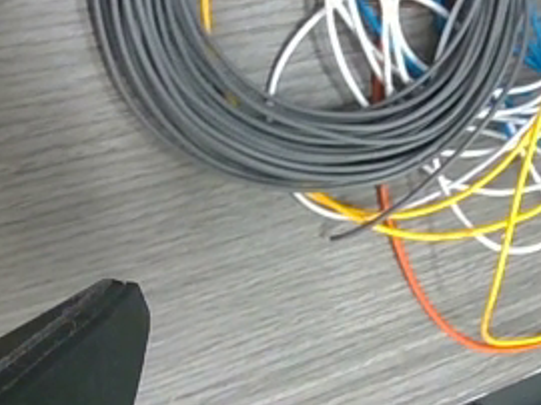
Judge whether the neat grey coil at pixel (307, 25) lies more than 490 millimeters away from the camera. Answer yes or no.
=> no
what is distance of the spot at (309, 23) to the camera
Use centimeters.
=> 21.7 centimeters
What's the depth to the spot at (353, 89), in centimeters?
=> 22.2 centimeters
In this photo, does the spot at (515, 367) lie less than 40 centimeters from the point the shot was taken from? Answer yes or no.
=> yes
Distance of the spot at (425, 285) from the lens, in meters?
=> 0.254 meters
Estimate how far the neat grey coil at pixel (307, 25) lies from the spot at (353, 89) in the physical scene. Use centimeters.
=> 2.2 centimeters
